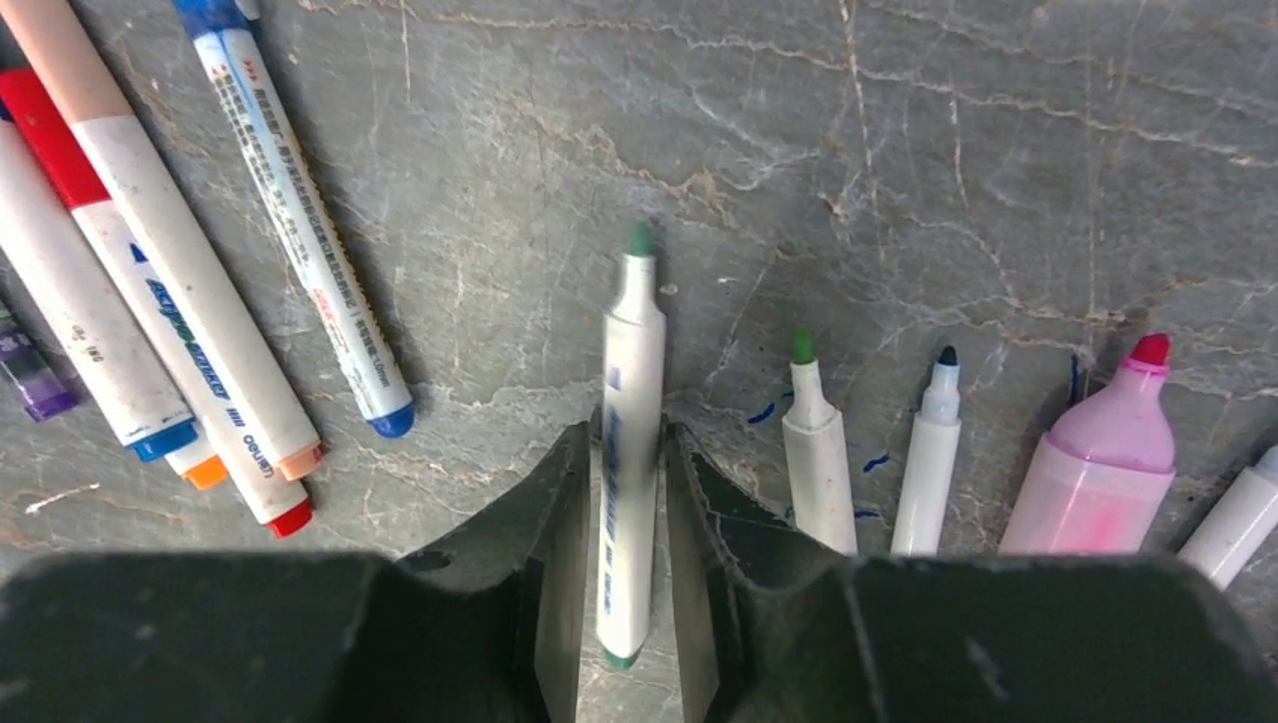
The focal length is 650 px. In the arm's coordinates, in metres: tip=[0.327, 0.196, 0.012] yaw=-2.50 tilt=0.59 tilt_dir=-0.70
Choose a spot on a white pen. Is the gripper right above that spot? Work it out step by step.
White pen: at (294, 225)
Where the gripper would land: (628, 436)
Error right in the picture ≈ -0.071 m
Error up in the picture ≈ 0.048 m
Picture right, in the arm's axes = (cos(yaw), sin(yaw)) = (cos(-2.50), sin(-2.50)) = (-0.801, -0.598)
Picture up, in the arm's axes = (-sin(yaw), cos(yaw)) = (0.598, -0.801)
Move = error right · picture right + error up · picture up = -0.071 · (-0.801, -0.598) + 0.048 · (0.598, -0.801) = (0.086, 0.004) m
Goal = tip + move = (0.327, 0.196) + (0.086, 0.004) = (0.413, 0.200) m
Length of the move = √(0.086² + 0.004²) = 0.086 m
Lined up (within 0.02 m)? 0.086 ≥ 0.02, so no
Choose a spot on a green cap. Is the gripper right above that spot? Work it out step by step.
Green cap: at (805, 354)
Where the gripper would land: (628, 436)
Error right in the picture ≈ 0.038 m
Error up in the picture ≈ 0.022 m
Picture right, in the arm's axes = (cos(yaw), sin(yaw)) = (cos(-2.50), sin(-2.50)) = (-0.801, -0.598)
Picture up, in the arm's axes = (-sin(yaw), cos(yaw)) = (0.598, -0.801)
Move = error right · picture right + error up · picture up = 0.038 · (-0.801, -0.598) + 0.022 · (0.598, -0.801) = (-0.017, -0.040) m
Goal = tip + move = (0.327, 0.196) + (-0.017, -0.040) = (0.310, 0.156) m
Length of the move = √((-0.017)² + (-0.040)²) = 0.043 m
Lined up (within 0.02 m)? 0.043 ≥ 0.02, so no
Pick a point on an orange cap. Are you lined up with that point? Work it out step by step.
Orange cap: at (205, 473)
Where the gripper would land: (628, 436)
Error right in the picture ≈ -0.113 m
Error up in the picture ≈ -0.018 m
Picture right, in the arm's axes = (cos(yaw), sin(yaw)) = (cos(-2.50), sin(-2.50)) = (-0.801, -0.598)
Picture up, in the arm's axes = (-sin(yaw), cos(yaw)) = (0.598, -0.801)
Move = error right · picture right + error up · picture up = -0.113 · (-0.801, -0.598) + (-0.018) · (0.598, -0.801) = (0.080, 0.082) m
Goal = tip + move = (0.327, 0.196) + (0.080, 0.082) = (0.407, 0.278) m
Length of the move = √(0.080² + 0.082²) = 0.115 m
Lined up (within 0.02 m)? 0.115 ≥ 0.02, so no
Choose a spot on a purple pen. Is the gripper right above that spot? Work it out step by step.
Purple pen: at (45, 398)
Where the gripper would land: (628, 436)
Error right in the picture ≈ -0.163 m
Error up in the picture ≈ -0.001 m
Picture right, in the arm's axes = (cos(yaw), sin(yaw)) = (cos(-2.50), sin(-2.50)) = (-0.801, -0.598)
Picture up, in the arm's axes = (-sin(yaw), cos(yaw)) = (0.598, -0.801)
Move = error right · picture right + error up · picture up = -0.163 · (-0.801, -0.598) + (-0.001) · (0.598, -0.801) = (0.130, 0.098) m
Goal = tip + move = (0.327, 0.196) + (0.130, 0.098) = (0.457, 0.294) m
Length of the move = √(0.130² + 0.098²) = 0.163 m
Lined up (within 0.02 m)? 0.163 ≥ 0.02, so no
